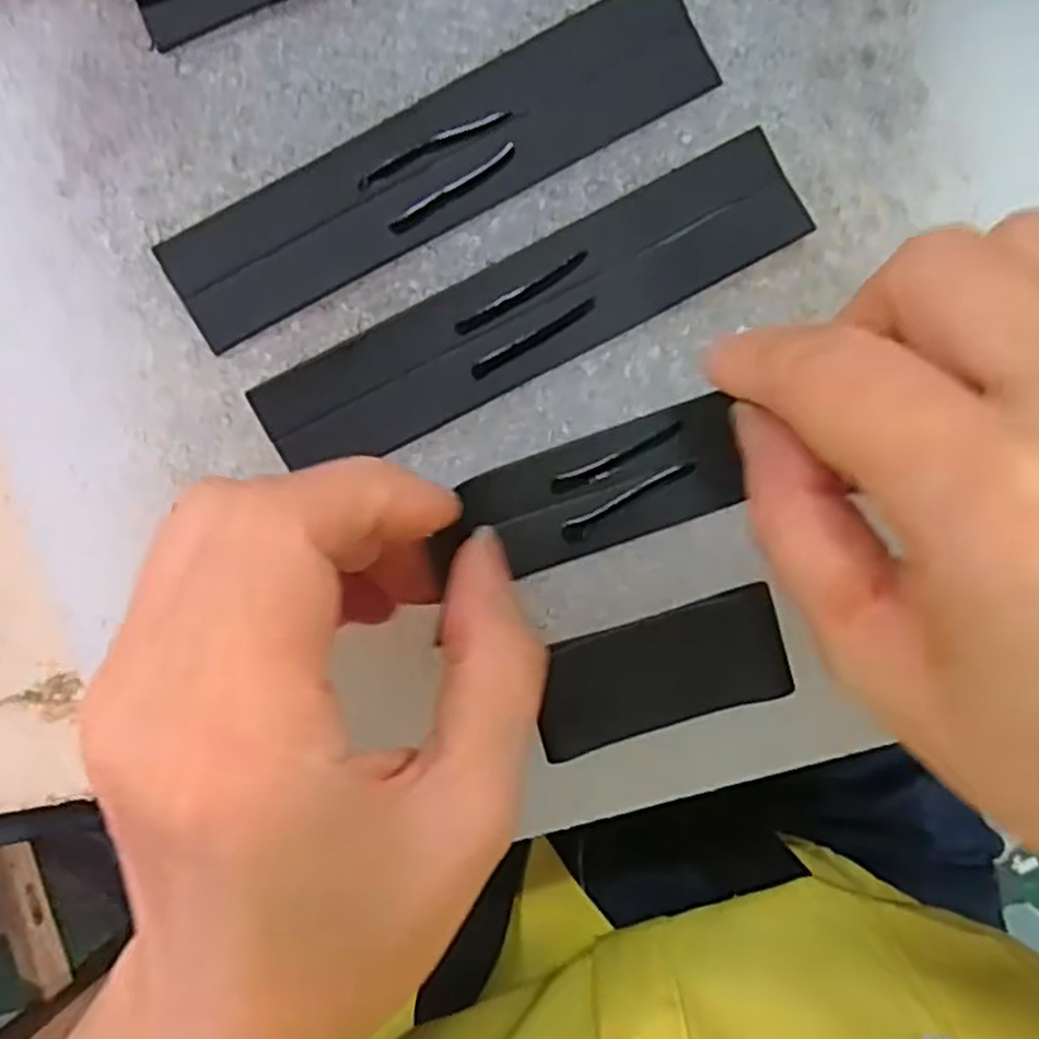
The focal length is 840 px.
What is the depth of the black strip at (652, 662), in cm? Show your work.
Edge pixels: (539, 715), (783, 643)
Physical span ≈ 5.9 cm
Span in the image = sqrt((783 - 539)^2 + (715 - 643)^2) = 254 px
Distance from the camera = focal length * physical span / span in the image = 840 * 5.9 / 254 = 19.5 cm
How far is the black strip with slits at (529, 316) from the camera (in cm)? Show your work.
Edge pixels: (275, 448), (789, 180)
Physical span ≈ 12.9 cm
Span in the image = sqrt((789 - 275)^2 + (448 - 180)^2) = 580 px
Distance from the camera = focal length * physical span / span in the image = 840 * 12.9 / 580 = 18.7 cm
